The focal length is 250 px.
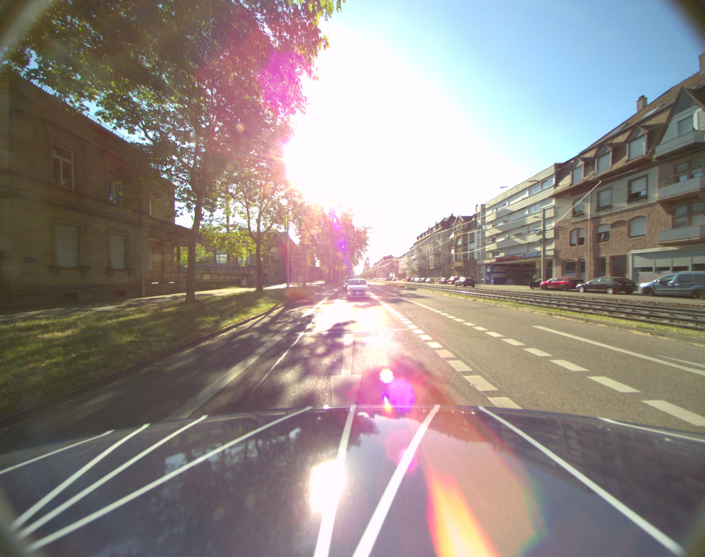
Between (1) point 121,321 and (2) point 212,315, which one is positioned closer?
(1) point 121,321

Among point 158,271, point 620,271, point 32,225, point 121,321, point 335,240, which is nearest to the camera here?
point 121,321

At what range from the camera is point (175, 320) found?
901 centimetres

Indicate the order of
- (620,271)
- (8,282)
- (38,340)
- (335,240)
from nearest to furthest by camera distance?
(38,340) → (8,282) → (620,271) → (335,240)

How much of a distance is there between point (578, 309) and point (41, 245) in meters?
25.0

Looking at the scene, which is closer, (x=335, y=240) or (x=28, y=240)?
(x=28, y=240)

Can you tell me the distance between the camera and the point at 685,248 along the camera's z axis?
768 inches

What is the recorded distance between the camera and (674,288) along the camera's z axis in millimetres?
16645

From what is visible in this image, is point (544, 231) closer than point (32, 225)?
No

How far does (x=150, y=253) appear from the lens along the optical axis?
64.8 feet

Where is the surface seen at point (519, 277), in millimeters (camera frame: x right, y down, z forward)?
(30889, -743, 46047)

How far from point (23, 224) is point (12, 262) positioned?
65.5 inches

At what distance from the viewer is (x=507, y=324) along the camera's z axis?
26.3ft

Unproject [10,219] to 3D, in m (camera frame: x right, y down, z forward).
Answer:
(-13.98, -2.50, 10.07)

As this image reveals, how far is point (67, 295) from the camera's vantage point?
474 inches

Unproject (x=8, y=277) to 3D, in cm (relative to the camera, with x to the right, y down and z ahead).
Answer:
(-1402, -18, 1003)

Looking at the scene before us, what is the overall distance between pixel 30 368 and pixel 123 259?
1403 cm

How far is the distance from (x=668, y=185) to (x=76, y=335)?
3755 centimetres

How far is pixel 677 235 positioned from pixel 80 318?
3701 cm

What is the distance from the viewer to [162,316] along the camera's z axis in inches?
368

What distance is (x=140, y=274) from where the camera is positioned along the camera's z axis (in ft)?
53.0

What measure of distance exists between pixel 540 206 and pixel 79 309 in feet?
155

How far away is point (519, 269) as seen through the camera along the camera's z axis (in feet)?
151
